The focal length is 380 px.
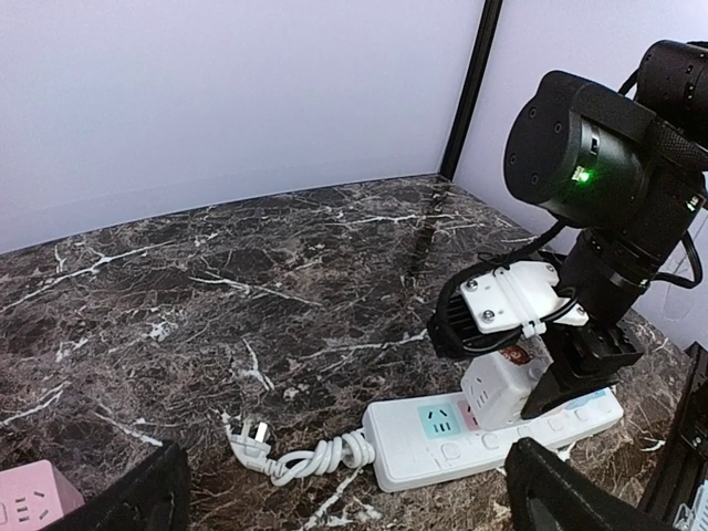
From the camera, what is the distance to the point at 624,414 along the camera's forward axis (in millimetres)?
367

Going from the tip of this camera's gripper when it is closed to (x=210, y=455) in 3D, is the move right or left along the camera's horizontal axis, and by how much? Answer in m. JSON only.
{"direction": "left", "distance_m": 0.115}

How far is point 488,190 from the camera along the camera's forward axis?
0.884 meters

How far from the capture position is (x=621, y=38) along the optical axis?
506mm

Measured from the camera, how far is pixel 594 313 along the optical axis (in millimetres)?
200

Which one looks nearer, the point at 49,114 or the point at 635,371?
the point at 49,114

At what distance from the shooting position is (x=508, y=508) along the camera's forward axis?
0.270m

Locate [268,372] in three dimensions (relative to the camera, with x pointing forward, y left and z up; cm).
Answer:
(36.1, 7.6, -10.4)

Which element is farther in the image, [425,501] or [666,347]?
[666,347]

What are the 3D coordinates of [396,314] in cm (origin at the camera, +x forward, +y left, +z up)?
(46.2, -6.4, -5.8)

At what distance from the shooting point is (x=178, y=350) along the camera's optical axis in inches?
14.17

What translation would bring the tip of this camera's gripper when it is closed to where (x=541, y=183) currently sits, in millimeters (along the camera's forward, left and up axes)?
(61, -87, 92)

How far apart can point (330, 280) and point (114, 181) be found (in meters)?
0.369

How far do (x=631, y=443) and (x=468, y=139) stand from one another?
30.54 inches

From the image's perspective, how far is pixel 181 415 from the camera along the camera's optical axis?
0.990 feet

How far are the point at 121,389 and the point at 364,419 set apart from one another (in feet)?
0.758

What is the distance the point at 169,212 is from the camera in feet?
1.948

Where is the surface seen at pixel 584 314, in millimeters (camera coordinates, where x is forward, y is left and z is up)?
(199, -146, -29)

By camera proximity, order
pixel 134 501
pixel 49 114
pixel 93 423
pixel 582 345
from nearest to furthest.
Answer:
pixel 134 501 < pixel 582 345 < pixel 93 423 < pixel 49 114

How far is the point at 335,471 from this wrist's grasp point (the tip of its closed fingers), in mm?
228

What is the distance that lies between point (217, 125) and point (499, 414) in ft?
1.825

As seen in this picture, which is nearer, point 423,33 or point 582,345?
point 582,345

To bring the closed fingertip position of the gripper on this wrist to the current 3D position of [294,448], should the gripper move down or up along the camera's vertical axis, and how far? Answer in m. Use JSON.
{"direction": "down", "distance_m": 0.102}

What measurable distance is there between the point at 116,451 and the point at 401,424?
24.7cm

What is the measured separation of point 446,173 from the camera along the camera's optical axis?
0.947 meters

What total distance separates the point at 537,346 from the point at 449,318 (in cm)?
11.9

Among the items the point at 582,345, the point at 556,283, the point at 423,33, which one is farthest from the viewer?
the point at 423,33
